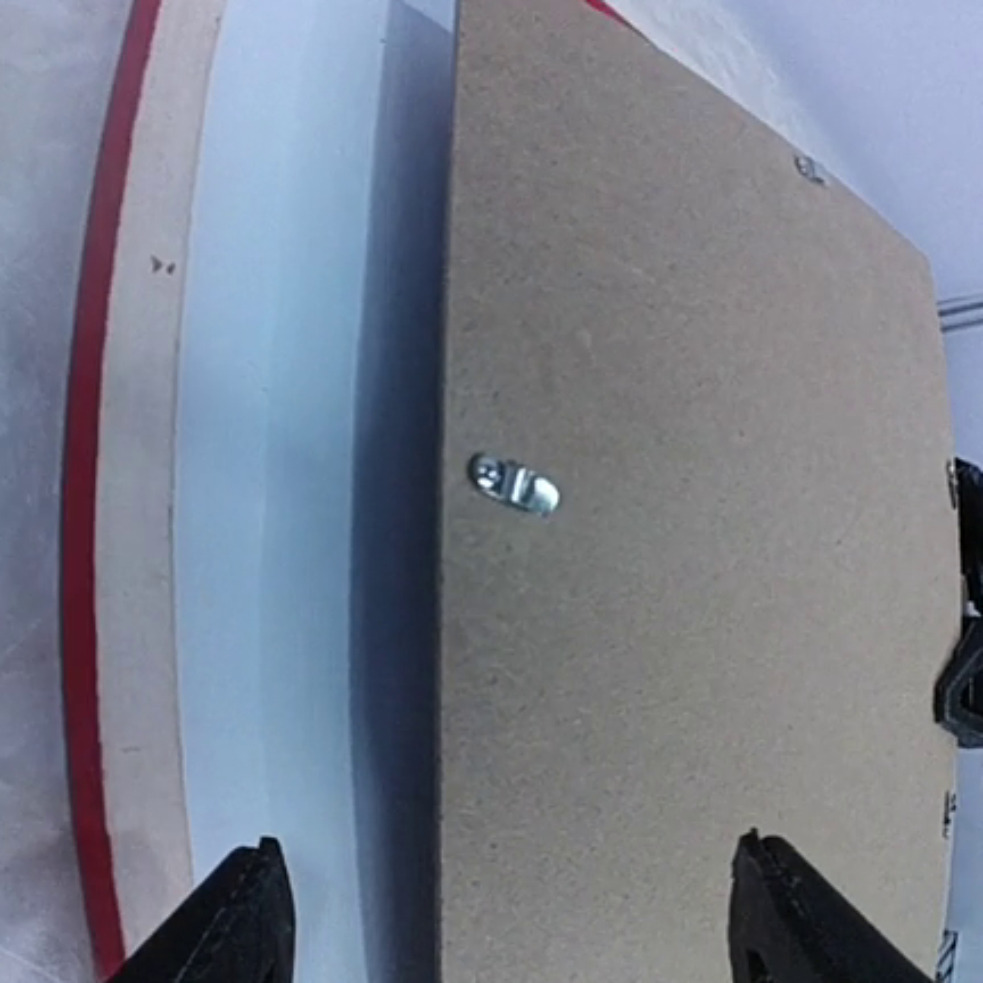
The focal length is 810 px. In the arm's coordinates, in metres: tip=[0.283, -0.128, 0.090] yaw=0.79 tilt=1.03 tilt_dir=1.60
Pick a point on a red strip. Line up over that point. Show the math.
Red strip: at (94, 296)
Going straight down, the gripper lands at: (201, 799)
Gap right in the picture ≈ -0.031 m
Gap up in the picture ≈ 0.099 m
Picture right, in the arm's axes = (cos(yaw), sin(yaw)) = (cos(0.79), sin(0.79)) = (0.704, 0.710)
Picture up, in the arm's axes = (-sin(yaw), cos(yaw)) = (-0.710, 0.704)
Move = gap right × picture right + gap up × picture up = -0.031 × (0.704, 0.710) + 0.099 × (-0.710, 0.704) = (-0.092, 0.048) m
New position = tip + move = (0.283, -0.128) + (-0.092, 0.048) = (0.191, -0.080) m
Distance to move = √((-0.092)² + 0.048²) = 0.104 m
Lined up before moving (within 0.02 m)? 0.104 ≥ 0.02, so no
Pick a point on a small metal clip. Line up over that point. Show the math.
Small metal clip: at (504, 478)
Going straight down, the gripper lands at: (201, 799)
Gap right in the picture ≈ 0.053 m
Gap up in the picture ≈ 0.069 m
Picture right, in the arm's axes = (cos(yaw), sin(yaw)) = (cos(0.79), sin(0.79)) = (0.704, 0.710)
Picture up, in the arm's axes = (-sin(yaw), cos(yaw)) = (-0.710, 0.704)
Move = gap right × picture right + gap up × picture up = 0.053 × (0.704, 0.710) + 0.069 × (-0.710, 0.704) = (-0.012, 0.086) m
New position = tip + move = (0.283, -0.128) + (-0.012, 0.086) = (0.271, -0.042) m
Distance to move = √((-0.012)² + 0.086²) = 0.087 m
Lined up before moving (within 0.02 m)? 0.087 ≥ 0.02, so no
